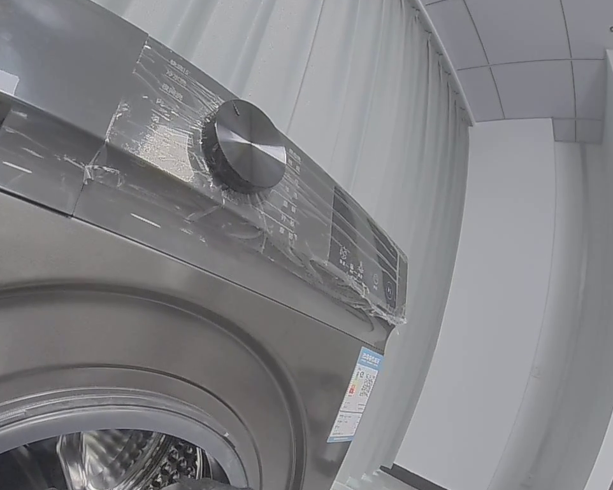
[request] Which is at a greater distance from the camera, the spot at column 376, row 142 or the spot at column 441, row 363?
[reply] the spot at column 441, row 363
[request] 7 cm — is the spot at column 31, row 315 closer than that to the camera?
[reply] no
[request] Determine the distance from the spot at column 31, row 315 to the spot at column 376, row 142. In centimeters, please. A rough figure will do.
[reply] about 156 cm
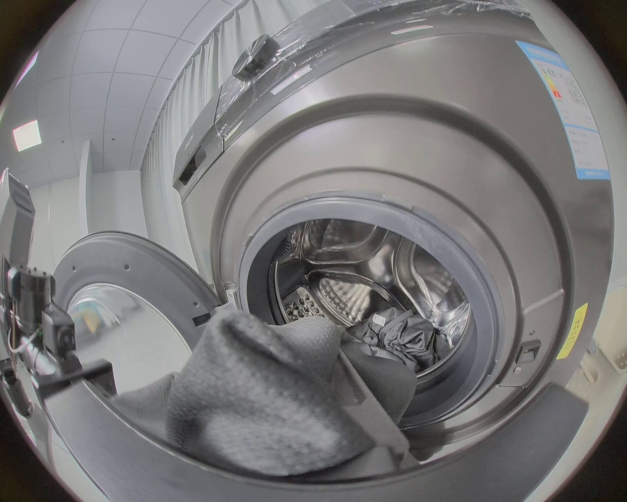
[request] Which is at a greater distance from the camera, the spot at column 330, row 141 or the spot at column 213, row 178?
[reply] the spot at column 213, row 178
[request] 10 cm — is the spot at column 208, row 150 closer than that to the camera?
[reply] no
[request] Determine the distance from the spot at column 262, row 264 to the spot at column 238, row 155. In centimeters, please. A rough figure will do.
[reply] about 14 cm
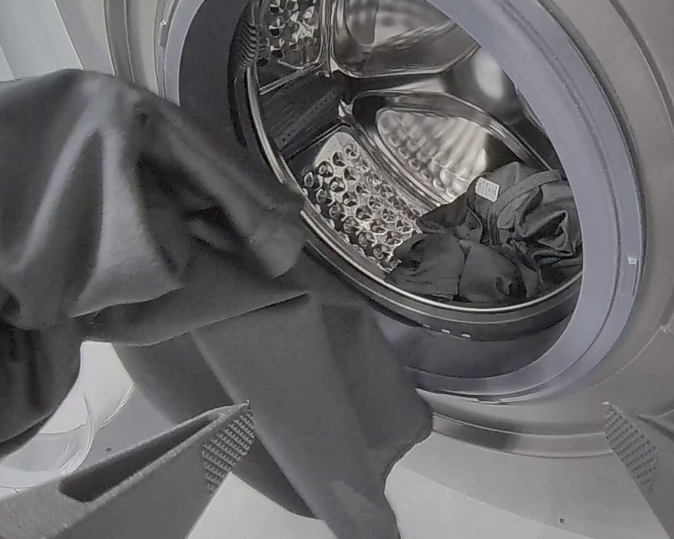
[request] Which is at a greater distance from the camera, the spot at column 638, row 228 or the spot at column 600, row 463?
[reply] the spot at column 600, row 463
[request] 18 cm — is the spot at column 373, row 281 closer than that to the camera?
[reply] no
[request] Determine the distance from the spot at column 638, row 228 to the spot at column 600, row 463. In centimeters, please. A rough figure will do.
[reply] about 21 cm
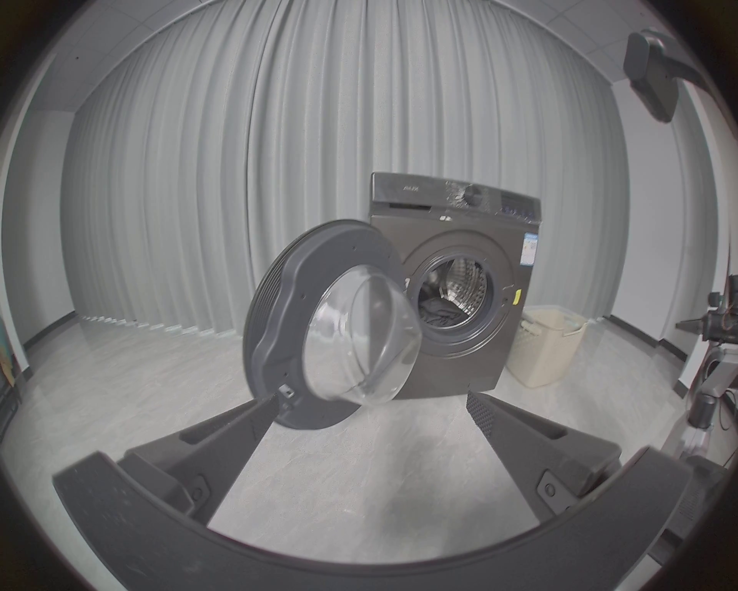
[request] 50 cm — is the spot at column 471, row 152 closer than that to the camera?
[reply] no
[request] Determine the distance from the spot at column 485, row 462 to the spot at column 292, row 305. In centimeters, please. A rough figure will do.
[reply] about 77 cm
